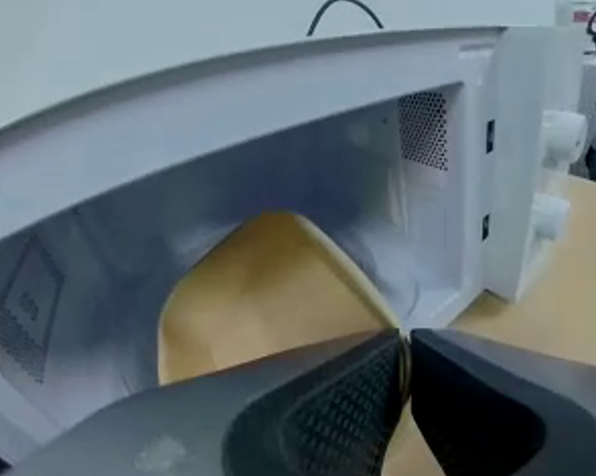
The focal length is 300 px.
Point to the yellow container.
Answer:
[260, 294]

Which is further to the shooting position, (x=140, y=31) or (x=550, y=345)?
(x=140, y=31)

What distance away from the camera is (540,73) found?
0.127 metres

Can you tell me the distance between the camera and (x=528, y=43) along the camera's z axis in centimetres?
12.2

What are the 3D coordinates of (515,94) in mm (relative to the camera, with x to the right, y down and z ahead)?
(134, -89, 145)

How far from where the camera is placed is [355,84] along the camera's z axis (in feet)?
0.393

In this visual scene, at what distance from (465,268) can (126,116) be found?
23.3 centimetres

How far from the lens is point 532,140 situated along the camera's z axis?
154 millimetres

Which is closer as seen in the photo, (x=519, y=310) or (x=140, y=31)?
(x=519, y=310)

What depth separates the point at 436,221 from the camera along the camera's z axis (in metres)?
0.222

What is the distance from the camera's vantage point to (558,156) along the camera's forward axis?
15.7 cm

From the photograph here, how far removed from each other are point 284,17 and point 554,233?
0.640m

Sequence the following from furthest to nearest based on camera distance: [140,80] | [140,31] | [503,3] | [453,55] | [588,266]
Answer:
[503,3] > [140,31] > [588,266] > [453,55] > [140,80]

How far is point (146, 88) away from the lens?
0.299ft

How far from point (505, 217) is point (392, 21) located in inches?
28.16

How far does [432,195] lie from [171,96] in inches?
7.31

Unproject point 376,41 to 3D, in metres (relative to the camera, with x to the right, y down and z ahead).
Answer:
(0.030, -0.085, 0.113)

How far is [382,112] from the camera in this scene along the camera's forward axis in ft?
0.726
